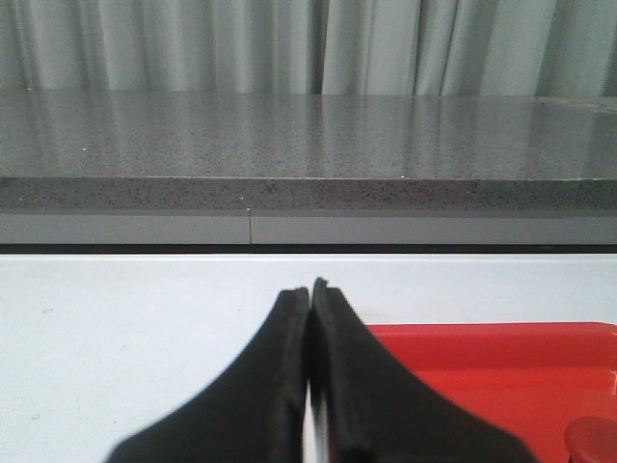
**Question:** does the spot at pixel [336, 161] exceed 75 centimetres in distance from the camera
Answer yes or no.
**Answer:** no

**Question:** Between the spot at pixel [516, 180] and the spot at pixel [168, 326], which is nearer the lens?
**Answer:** The spot at pixel [168, 326] is nearer the lens.

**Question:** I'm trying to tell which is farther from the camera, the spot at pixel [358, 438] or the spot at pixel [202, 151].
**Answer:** The farther one is the spot at pixel [202, 151].

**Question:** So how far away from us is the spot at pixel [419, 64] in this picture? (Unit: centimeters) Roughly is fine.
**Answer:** Maybe 109 centimetres.

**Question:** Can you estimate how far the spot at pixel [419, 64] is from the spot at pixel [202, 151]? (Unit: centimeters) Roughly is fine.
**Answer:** approx 65 centimetres

